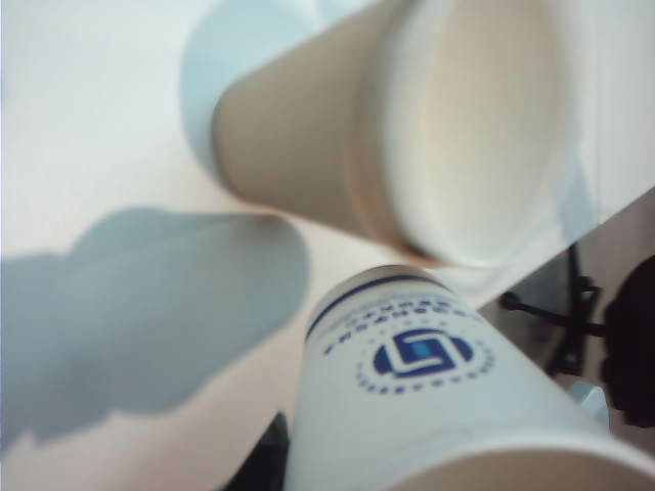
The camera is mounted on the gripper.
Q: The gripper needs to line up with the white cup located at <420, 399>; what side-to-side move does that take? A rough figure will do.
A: I'd say 1 in to the right.
